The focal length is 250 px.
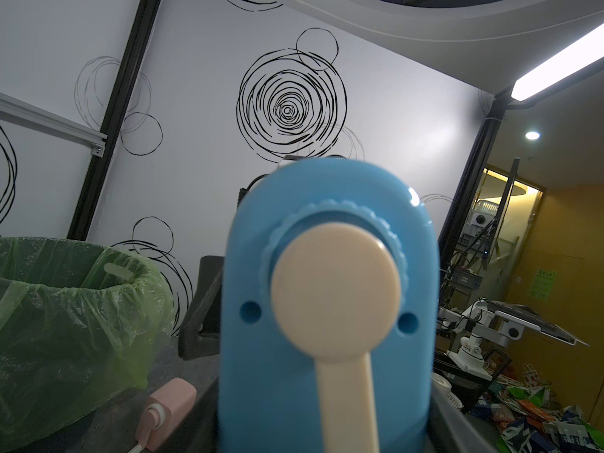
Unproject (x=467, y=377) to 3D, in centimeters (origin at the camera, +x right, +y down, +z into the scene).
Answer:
(75.9, 64.5, 109.8)

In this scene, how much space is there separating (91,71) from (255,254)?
2.884 ft

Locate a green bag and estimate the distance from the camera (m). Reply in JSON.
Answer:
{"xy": [38, 325], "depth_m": 0.292}

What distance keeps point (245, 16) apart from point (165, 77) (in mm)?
287

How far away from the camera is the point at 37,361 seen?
0.946 feet

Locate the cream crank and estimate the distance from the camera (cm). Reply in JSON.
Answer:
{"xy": [335, 298], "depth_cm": 5.3}

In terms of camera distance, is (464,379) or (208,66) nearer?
(208,66)

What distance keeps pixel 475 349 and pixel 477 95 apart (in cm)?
106.2

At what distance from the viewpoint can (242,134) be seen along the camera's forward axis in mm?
763

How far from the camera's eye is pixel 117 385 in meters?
0.365

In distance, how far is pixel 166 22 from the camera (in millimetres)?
762

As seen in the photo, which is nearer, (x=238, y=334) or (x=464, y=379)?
(x=238, y=334)

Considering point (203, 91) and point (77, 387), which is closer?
point (77, 387)

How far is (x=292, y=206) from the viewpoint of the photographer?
62 millimetres

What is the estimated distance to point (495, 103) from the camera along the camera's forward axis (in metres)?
0.721

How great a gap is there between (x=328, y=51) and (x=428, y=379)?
2.829 feet

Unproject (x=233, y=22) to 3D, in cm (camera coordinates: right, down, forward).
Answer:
(-19.8, -55.6, 75.5)

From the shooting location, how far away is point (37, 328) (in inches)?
11.44

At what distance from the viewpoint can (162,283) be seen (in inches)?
17.25
